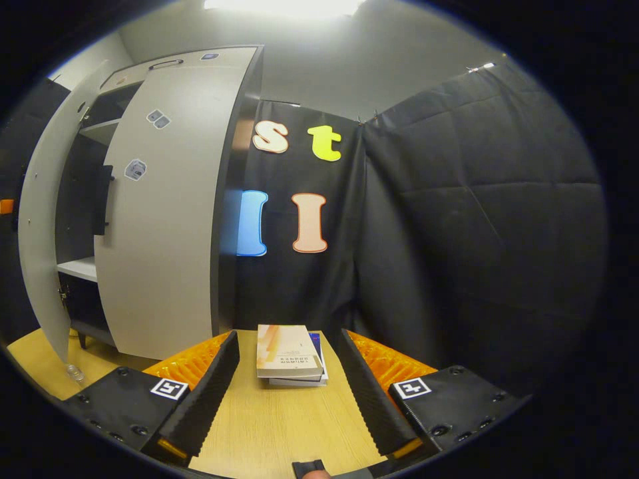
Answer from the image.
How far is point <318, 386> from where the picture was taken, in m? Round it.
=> 0.47 metres
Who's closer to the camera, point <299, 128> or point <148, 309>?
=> point <148, 309>
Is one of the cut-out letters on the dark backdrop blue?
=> Yes, one is blue.
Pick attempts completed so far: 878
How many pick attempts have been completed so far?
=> So far, 878 pick attempts have been completed.
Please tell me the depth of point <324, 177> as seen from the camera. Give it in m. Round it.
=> 1.06 metres
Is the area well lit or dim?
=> It is well lit, with a bright light overhead.
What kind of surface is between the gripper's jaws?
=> It is a pale, wood-look surface.
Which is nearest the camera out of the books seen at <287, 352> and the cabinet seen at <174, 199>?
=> the cabinet
